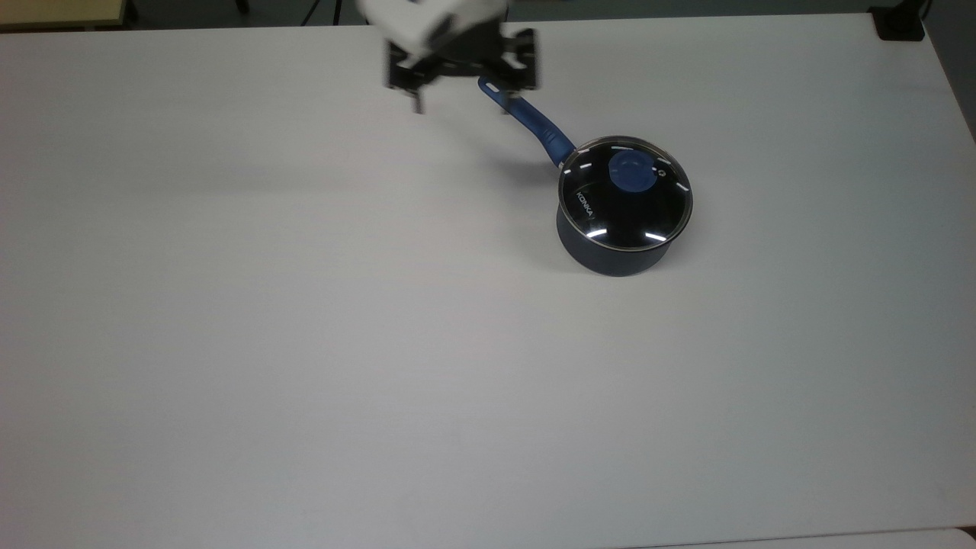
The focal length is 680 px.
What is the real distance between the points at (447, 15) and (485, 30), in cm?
6.1
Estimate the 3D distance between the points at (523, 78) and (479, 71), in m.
0.047
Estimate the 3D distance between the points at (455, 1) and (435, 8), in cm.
1.7
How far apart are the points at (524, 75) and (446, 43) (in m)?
0.104
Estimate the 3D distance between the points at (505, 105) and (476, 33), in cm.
13.8
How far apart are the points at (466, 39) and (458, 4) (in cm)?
5.8
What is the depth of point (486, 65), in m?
0.644
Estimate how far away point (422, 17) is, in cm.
51.5
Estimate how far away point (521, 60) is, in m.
0.642
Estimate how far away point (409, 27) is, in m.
0.516
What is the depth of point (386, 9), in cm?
52.0
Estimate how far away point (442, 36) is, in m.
0.580
